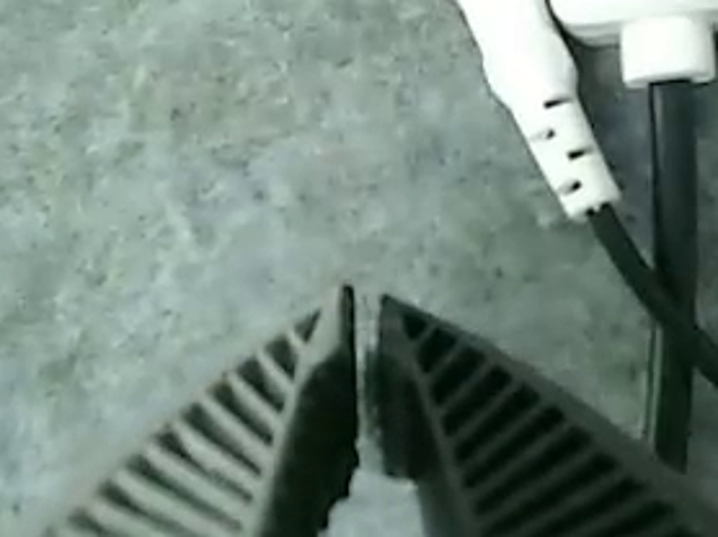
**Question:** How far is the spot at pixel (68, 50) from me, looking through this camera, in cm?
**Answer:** approximately 16.3 centimeters

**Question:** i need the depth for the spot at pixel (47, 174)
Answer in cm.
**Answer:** approximately 16.2 centimeters

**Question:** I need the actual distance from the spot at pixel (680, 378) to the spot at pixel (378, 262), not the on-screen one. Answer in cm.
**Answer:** approximately 3.9 centimeters

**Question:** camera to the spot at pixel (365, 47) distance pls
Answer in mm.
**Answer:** approximately 151 millimeters

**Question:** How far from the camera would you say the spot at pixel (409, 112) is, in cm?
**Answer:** approximately 14.9 centimeters

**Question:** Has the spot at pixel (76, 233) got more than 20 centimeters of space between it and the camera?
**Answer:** no

